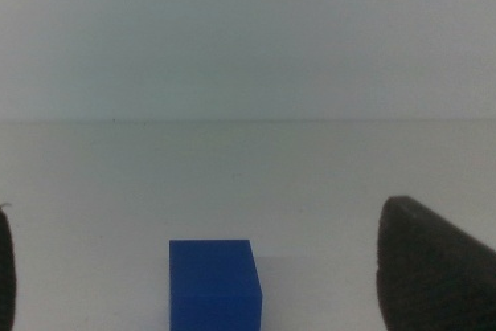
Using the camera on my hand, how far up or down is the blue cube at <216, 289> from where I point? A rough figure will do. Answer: Down by 15 centimeters
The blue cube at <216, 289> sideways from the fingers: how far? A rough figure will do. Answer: Right by 2 centimeters
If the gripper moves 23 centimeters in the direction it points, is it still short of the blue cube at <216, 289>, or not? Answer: No
